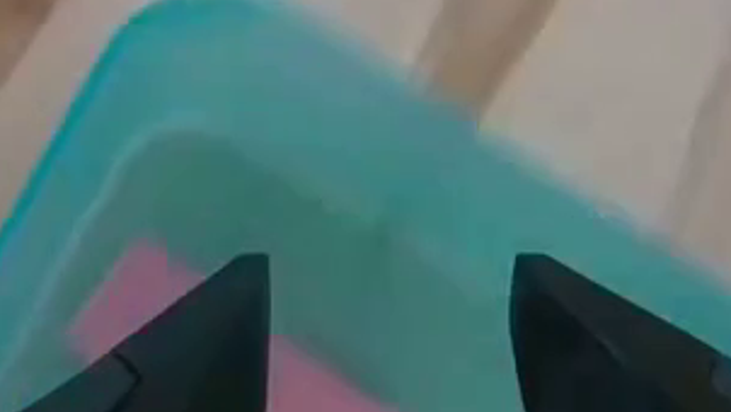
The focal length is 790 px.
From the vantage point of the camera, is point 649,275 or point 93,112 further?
point 649,275

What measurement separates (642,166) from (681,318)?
43 millimetres

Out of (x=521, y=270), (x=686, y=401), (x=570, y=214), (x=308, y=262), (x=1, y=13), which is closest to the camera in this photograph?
(x=686, y=401)

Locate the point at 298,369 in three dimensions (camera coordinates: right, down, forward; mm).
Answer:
(-15, 37, 181)

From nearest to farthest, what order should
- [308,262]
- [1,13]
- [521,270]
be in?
[521,270]
[1,13]
[308,262]

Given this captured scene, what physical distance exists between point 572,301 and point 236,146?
4.11 inches

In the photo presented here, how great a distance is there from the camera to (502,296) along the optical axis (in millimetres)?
200

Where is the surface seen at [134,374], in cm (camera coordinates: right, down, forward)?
(-2.1, 1.5, 7.0)

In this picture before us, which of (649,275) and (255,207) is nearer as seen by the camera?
(255,207)

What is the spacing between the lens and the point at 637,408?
7.5cm

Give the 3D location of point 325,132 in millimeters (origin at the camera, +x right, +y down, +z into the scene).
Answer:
(-10, -18, 185)

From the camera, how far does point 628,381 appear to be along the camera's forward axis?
76mm

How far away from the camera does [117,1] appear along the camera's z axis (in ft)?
0.55

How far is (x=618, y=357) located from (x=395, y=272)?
0.11 meters

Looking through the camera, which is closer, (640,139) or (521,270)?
(521,270)

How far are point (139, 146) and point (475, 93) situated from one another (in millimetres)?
84

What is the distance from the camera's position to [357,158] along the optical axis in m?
0.19

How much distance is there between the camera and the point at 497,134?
0.658 ft

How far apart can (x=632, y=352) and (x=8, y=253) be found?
130mm

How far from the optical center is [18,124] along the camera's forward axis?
0.16 meters

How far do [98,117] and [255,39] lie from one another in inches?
1.56

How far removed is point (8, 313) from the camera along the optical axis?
16.1cm

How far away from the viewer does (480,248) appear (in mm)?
198
